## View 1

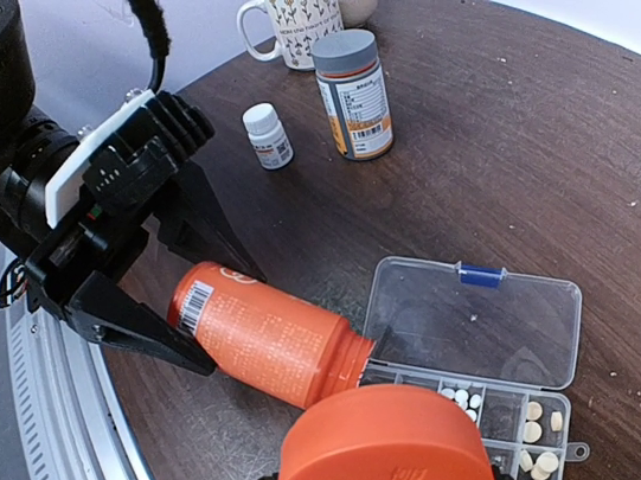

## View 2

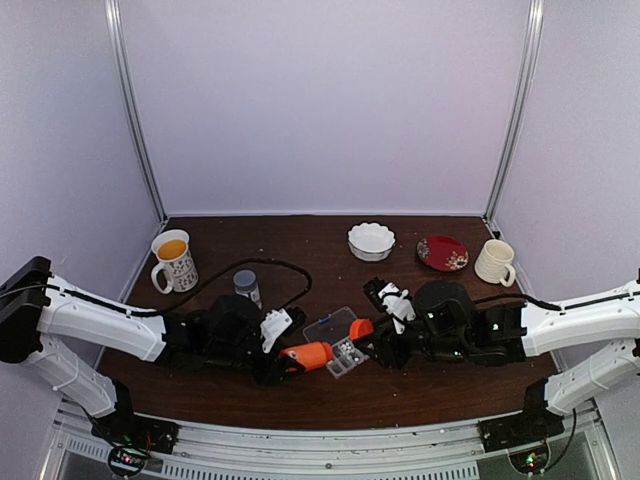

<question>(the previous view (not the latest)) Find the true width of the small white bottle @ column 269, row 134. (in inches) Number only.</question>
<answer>1.3</answer>
